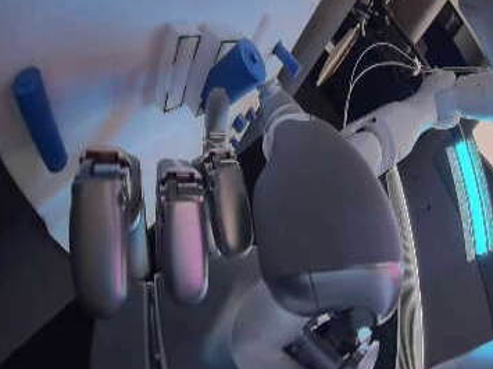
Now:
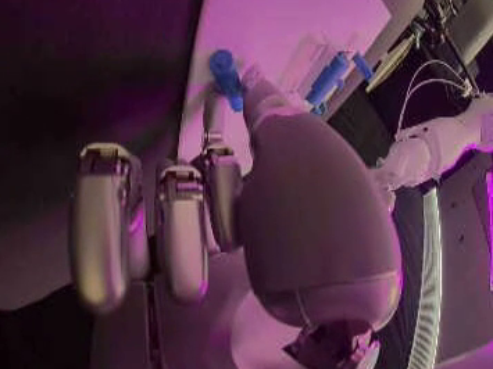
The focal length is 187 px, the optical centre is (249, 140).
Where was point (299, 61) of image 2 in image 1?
[163, 71]
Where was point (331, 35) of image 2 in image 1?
[214, 24]
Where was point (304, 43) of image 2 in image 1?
[162, 44]
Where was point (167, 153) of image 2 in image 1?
[30, 216]
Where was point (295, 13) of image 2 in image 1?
[111, 7]
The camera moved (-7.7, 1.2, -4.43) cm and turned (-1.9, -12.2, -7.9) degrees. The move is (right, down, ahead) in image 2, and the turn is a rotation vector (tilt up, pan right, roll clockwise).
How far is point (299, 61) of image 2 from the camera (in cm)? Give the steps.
Match in image 1: (163, 71)
Lens distortion: too large to triangulate
Estimated depth ≈ 17.3 cm
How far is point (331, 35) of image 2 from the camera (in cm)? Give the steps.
Match in image 1: (214, 24)
Lens distortion: too large to triangulate
Estimated depth ≈ 17.9 cm
